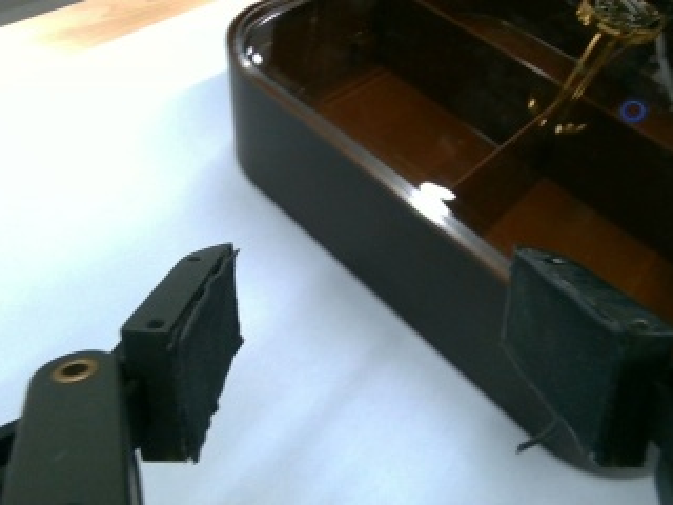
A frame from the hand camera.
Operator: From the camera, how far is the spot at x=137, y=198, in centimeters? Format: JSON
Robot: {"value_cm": 21.9}
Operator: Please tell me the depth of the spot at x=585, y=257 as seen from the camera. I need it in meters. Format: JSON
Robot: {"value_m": 0.228}
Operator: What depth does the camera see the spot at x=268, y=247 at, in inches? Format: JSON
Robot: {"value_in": 8.3}
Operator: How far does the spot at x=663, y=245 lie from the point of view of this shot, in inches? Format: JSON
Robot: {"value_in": 9.0}
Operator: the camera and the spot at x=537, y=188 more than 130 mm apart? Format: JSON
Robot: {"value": true}
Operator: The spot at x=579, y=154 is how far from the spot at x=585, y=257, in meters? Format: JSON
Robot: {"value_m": 0.053}
